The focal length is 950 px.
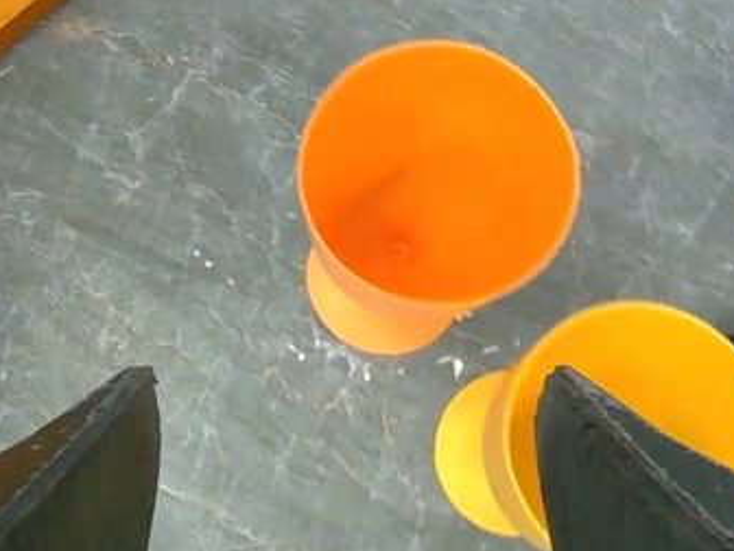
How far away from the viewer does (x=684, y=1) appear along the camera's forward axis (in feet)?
1.580

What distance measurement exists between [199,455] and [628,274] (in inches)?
8.54

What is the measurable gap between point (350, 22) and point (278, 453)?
0.211 m

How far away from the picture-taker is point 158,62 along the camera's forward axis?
0.455 metres

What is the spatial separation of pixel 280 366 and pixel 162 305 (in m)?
0.061

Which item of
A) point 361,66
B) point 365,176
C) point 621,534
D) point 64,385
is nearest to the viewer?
point 621,534

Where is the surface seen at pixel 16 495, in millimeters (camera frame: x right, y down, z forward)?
(-35, 22, 93)

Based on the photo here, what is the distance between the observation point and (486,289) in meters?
0.292

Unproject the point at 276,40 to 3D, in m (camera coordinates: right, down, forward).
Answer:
(-0.044, -0.114, 0.461)

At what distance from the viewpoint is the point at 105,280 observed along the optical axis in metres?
0.433

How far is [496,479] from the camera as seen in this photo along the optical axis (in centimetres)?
29.5

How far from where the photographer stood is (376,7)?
0.468 metres

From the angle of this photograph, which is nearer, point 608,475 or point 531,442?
point 608,475

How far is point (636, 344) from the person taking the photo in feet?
0.977

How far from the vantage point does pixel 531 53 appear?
47.0 cm

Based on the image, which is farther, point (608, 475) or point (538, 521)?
point (538, 521)

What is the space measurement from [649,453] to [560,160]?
0.197 m

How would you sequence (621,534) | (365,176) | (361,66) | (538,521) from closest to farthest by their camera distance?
(621,534) < (538,521) < (361,66) < (365,176)

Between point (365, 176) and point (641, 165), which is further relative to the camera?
point (641, 165)

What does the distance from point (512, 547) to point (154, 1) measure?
1.014 feet

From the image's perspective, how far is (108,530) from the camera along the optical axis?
0.378ft

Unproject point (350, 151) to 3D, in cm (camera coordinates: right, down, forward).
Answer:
(-0.5, -4.1, 31.6)

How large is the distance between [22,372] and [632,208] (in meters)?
0.295
